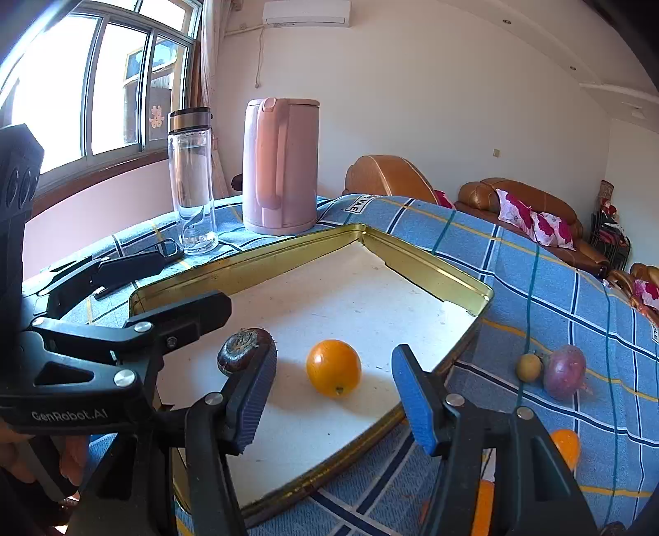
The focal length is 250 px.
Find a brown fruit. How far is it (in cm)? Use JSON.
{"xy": [243, 350], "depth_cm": 15.7}
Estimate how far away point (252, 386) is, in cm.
8.3
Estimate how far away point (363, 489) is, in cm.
11.1
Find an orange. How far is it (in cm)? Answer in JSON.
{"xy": [333, 367], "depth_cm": 15.0}
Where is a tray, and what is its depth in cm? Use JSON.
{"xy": [432, 268], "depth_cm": 26.2}
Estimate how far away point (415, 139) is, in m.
2.071
